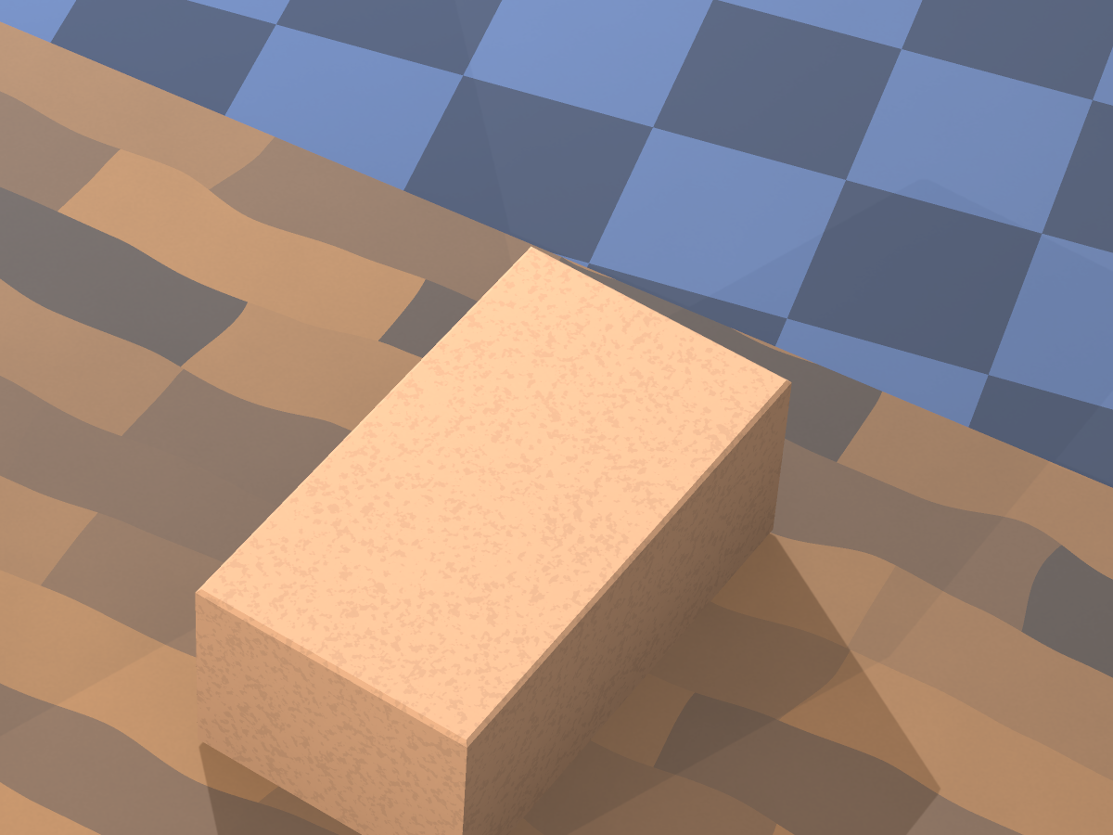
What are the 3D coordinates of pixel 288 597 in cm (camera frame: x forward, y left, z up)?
(81.6, 4.8, -3.2)

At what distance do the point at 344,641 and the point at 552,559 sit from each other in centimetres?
4.2

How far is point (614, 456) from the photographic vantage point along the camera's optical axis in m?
0.84

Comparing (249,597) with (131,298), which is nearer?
(249,597)

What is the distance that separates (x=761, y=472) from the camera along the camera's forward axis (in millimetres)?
866

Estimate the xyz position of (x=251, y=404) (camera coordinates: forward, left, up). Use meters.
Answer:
(0.905, 0.060, 0.003)

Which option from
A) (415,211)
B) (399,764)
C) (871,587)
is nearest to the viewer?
(399,764)

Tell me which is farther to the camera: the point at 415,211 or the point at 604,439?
the point at 415,211

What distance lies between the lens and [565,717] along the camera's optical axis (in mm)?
834

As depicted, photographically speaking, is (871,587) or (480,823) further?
(871,587)

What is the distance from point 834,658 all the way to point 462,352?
0.09m

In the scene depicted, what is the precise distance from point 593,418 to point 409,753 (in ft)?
0.26

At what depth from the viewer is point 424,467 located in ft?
2.75

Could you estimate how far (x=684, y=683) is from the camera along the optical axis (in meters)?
0.86

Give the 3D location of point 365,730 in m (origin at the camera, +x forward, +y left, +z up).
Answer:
(0.812, 0.034, -0.055)

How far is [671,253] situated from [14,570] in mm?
155

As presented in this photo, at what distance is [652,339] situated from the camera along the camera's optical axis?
2.827ft

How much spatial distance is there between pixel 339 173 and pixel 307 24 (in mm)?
46

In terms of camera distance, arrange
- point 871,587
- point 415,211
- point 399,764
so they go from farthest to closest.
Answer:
1. point 415,211
2. point 871,587
3. point 399,764

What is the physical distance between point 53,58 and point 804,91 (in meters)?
0.16

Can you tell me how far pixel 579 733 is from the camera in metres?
0.84

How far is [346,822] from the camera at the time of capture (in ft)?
2.74

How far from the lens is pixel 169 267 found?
0.93m
